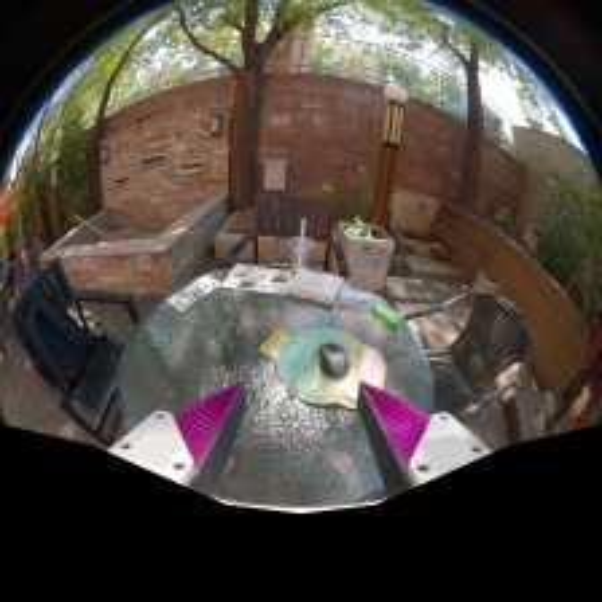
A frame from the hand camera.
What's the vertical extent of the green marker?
It stands 0.017 metres high.
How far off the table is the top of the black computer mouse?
It reaches 0.037 metres.
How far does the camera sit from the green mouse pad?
Roughly 0.516 metres from the viewpoint.
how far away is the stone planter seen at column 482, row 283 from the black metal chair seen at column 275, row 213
They're about 2.248 metres apart.
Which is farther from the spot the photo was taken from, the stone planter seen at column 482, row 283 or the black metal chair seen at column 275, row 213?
The more distant is the stone planter.
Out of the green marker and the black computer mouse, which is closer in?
That's the black computer mouse.
